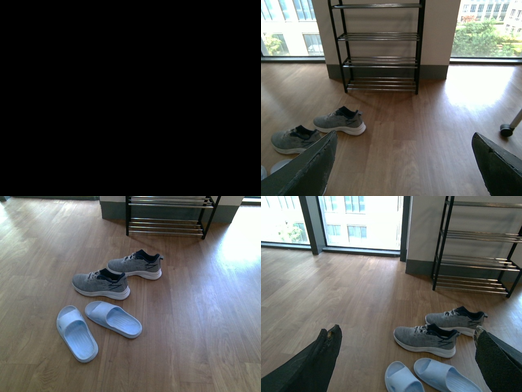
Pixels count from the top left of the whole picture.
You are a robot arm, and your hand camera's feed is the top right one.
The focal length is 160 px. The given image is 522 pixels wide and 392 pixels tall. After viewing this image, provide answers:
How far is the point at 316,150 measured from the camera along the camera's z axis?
0.08m

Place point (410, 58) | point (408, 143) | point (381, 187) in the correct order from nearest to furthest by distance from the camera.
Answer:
point (381, 187), point (408, 143), point (410, 58)

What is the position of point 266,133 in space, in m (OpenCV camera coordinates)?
(-0.617, 0.165, 0.796)

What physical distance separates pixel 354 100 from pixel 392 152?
46.1 centimetres

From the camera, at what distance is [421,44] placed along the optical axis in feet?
3.16

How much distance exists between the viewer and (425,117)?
0.89 meters

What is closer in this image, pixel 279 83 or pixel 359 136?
pixel 359 136

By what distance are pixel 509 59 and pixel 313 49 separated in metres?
1.94

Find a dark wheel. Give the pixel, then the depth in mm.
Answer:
[506,129], 773 mm

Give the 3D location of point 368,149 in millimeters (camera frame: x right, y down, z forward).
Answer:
(-103, 216, 718)

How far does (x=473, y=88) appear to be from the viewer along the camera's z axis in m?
1.17

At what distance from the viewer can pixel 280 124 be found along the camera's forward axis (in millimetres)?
850

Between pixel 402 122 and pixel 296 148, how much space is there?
49.4cm

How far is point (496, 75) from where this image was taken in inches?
52.69

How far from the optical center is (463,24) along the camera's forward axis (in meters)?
1.50

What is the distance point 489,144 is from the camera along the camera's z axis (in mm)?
85

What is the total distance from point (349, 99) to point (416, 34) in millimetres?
612

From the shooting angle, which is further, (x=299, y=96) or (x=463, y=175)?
(x=299, y=96)
